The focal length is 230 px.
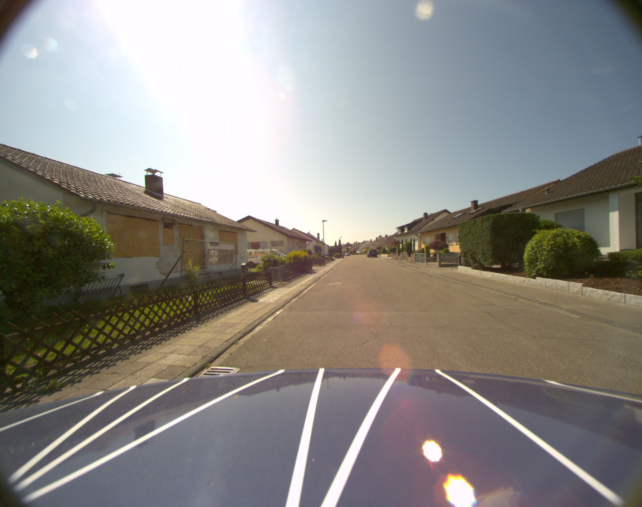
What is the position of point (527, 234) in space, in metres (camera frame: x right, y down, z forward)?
(9.32, -0.98, 10.21)

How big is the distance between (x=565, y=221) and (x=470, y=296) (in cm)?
1015

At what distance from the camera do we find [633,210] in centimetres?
962

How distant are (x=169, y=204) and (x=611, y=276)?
19.9 meters

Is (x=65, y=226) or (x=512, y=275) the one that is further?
(x=512, y=275)

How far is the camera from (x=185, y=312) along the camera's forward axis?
6126mm

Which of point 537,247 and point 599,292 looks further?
point 537,247

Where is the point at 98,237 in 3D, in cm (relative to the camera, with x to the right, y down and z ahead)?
(-564, -48, 567)

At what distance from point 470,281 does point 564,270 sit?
3.46 meters

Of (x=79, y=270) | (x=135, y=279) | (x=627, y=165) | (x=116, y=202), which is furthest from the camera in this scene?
(x=627, y=165)

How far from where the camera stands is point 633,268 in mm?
8202

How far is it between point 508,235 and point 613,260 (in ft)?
10.3

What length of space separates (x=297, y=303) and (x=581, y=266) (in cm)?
983

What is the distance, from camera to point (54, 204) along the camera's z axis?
674cm

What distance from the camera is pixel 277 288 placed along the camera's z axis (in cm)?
1071

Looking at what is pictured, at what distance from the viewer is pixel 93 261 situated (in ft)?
17.5

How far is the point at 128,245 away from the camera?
28.7 ft

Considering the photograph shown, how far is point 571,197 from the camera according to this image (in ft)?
36.4

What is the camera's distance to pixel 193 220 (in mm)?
11228

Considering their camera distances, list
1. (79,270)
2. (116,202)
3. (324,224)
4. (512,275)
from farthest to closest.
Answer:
(324,224), (512,275), (116,202), (79,270)

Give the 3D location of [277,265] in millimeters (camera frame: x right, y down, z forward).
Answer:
(-2697, 593, 13581)

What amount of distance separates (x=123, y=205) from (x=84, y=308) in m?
3.66

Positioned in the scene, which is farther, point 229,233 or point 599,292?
point 229,233
